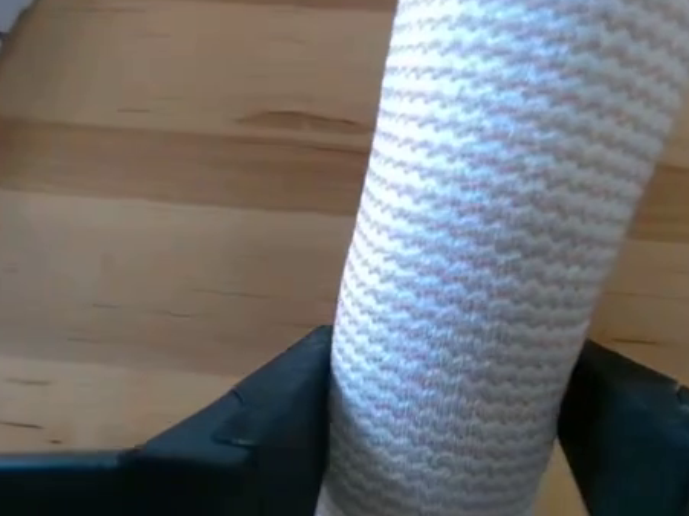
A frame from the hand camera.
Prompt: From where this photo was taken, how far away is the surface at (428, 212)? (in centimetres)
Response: I'd say 7.4 centimetres.

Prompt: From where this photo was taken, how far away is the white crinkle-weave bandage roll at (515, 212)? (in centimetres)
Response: I'd say 7.0 centimetres.

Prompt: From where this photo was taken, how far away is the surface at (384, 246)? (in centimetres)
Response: I'd say 8.0 centimetres.

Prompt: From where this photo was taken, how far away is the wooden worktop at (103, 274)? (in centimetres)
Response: I'd say 12.7 centimetres.

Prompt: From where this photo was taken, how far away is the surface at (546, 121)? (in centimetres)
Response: I'd say 6.7 centimetres.

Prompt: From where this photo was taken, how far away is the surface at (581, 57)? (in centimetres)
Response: I'd say 6.4 centimetres.

